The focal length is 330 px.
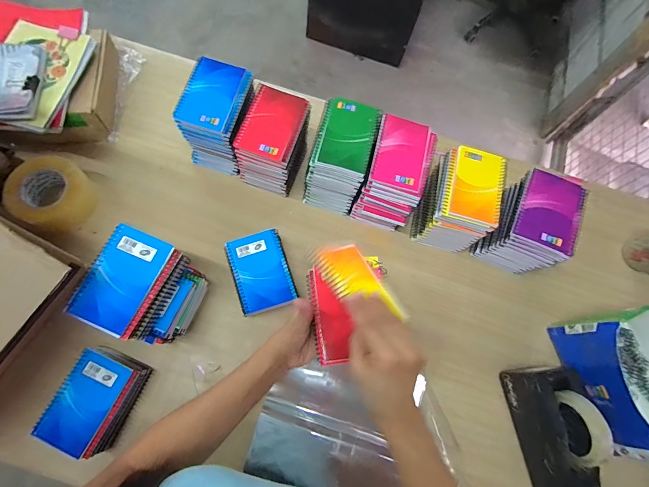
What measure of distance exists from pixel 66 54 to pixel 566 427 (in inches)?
43.59

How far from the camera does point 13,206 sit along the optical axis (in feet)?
1.858

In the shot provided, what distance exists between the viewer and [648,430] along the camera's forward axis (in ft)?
1.612

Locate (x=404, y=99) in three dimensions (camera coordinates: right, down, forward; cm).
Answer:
(52.6, -95.3, 231.6)

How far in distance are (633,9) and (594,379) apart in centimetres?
224.8

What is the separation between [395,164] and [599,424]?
1.594ft

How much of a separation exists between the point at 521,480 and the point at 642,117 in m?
1.706

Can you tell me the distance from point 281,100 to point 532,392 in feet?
2.096

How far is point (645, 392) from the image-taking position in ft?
2.100

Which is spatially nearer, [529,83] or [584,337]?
[584,337]

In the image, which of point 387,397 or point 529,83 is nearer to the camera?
point 387,397

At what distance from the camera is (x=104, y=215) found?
632mm

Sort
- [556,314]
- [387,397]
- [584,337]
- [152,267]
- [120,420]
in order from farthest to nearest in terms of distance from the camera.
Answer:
[556,314] > [584,337] > [120,420] > [152,267] > [387,397]

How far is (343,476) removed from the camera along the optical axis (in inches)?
21.71

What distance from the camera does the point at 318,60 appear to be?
2393 mm

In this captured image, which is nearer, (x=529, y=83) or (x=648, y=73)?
(x=648, y=73)

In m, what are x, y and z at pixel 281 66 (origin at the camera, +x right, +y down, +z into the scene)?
(-0.310, -1.231, 2.405)

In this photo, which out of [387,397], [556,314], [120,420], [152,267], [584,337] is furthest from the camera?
[556,314]

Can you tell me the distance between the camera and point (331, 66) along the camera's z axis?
7.881ft

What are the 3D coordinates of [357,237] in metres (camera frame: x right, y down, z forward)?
(0.065, -0.011, 0.677)

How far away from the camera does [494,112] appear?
7.299 ft

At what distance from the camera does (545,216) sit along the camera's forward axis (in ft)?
1.830

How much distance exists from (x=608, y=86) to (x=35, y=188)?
249.7 centimetres
